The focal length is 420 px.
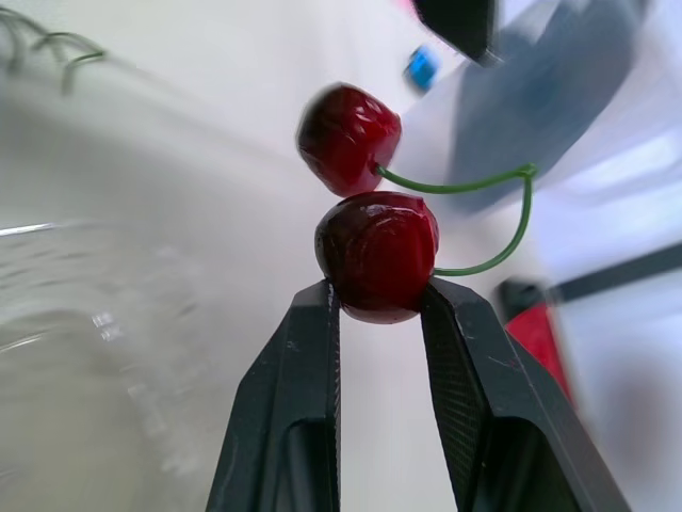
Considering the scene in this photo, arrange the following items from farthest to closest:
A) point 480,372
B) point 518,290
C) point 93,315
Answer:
point 518,290 > point 93,315 > point 480,372

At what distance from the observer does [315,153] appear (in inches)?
4.38

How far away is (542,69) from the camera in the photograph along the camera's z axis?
36.4 cm

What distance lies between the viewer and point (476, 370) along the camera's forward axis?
2.44 inches

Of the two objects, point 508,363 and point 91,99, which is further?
point 91,99

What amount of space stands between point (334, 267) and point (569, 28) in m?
0.373

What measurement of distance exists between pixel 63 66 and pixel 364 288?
0.914 feet

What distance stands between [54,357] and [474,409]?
0.213 metres

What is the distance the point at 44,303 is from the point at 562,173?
439mm

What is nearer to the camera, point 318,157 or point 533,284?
point 318,157

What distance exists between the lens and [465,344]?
2.65 inches

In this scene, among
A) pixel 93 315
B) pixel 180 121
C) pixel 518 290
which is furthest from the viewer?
pixel 518 290

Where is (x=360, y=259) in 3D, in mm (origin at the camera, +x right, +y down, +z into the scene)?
(4, 1, 87)

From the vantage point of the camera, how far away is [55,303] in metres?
0.209

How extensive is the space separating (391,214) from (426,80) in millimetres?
562

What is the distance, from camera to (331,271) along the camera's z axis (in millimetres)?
92

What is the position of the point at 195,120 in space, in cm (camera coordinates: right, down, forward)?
(-11.1, -10.3, 31.4)

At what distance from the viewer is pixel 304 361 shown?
6.6cm

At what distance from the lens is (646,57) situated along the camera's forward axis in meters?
0.319

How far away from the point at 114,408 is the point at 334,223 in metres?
0.181

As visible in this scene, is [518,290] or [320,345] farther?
[518,290]

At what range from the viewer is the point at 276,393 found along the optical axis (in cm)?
6.1

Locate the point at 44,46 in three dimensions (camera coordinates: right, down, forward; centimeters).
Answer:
(-18.5, -13.0, 25.7)
